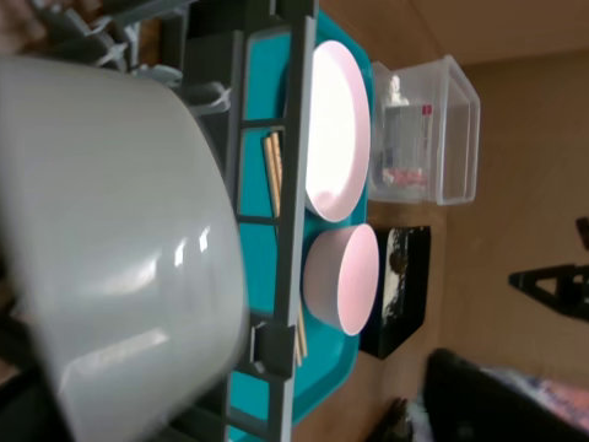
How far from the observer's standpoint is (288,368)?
0.685ft

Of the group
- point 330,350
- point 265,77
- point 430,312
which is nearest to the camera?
point 265,77

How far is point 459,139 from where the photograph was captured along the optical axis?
766 millimetres

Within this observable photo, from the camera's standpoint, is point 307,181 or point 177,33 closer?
point 177,33

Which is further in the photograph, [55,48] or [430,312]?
[430,312]

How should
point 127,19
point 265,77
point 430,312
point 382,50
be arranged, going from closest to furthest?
point 127,19 < point 265,77 < point 382,50 < point 430,312

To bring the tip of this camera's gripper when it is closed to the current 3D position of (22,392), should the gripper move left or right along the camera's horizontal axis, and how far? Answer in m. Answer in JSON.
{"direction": "left", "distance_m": 0.038}

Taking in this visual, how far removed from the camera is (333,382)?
1.628 ft

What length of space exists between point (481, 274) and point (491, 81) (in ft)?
1.674

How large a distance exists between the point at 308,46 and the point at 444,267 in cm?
106.1

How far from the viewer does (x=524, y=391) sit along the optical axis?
1088mm

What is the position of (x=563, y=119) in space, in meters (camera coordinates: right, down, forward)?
(0.651, -0.246, 1.018)

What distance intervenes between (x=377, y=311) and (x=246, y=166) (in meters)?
0.310

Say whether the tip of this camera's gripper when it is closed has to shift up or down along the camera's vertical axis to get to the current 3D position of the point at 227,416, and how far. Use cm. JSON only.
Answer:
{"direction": "down", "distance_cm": 7.6}

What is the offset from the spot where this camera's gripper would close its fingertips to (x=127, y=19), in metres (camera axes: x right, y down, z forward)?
(-0.078, -0.139, 0.105)

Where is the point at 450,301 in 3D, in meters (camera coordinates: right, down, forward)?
(0.436, 0.226, 1.154)

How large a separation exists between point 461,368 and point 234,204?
15.4 cm

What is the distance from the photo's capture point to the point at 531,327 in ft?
3.501

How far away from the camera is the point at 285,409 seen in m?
0.206

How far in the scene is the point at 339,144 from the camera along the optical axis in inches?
18.45

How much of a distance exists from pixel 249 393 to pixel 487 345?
96.5 cm

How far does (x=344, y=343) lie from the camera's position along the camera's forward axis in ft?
1.769

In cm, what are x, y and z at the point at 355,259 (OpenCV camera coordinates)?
(7.0, 4.6, 47.7)

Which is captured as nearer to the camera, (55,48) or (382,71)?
(55,48)

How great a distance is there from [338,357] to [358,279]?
0.118 m

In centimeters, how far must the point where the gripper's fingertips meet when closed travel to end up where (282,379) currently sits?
12.1

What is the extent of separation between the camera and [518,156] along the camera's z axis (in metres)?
1.067
